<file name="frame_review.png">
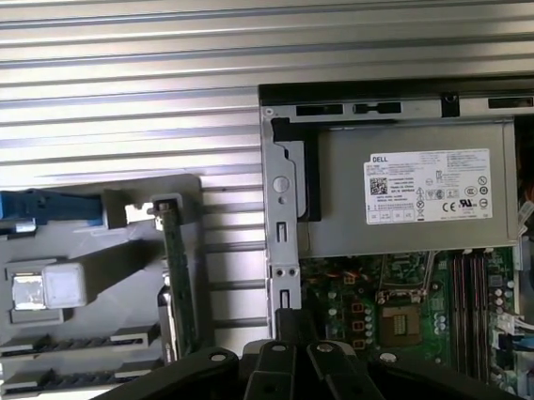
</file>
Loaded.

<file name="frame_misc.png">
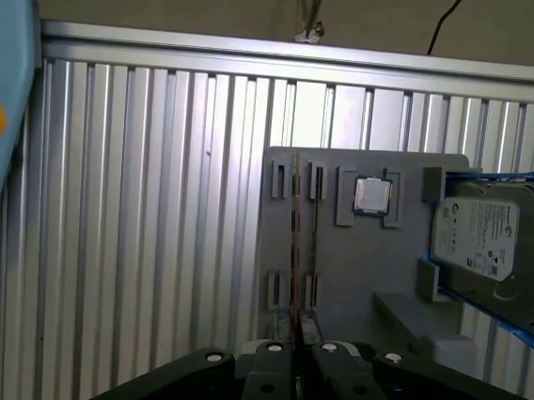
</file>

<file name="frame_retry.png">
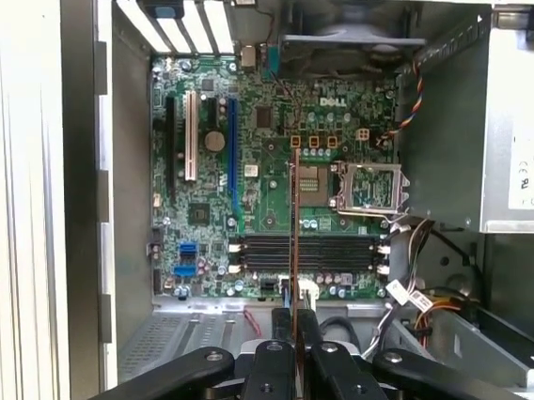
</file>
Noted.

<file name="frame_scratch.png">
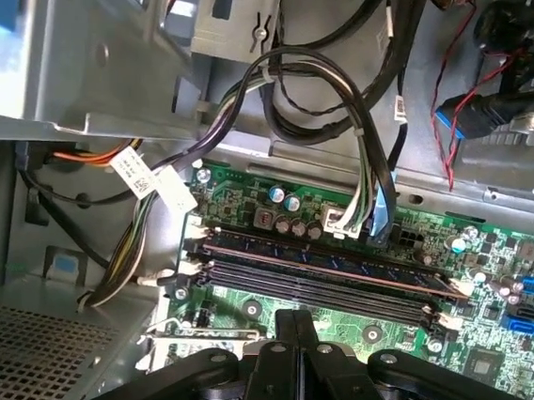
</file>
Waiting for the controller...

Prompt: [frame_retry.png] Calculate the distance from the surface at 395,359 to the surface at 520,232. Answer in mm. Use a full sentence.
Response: Taking depth into account, the surface at 395,359 and the surface at 520,232 are 187 mm apart.

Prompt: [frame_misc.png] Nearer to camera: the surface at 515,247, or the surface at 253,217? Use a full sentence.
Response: Depth-wise, of the surface at 515,247 and the surface at 253,217, the nearer is the surface at 515,247.

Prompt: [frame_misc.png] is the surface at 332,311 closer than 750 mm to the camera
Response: Yes.

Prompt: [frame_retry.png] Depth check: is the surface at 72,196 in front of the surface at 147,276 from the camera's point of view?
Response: Yes.

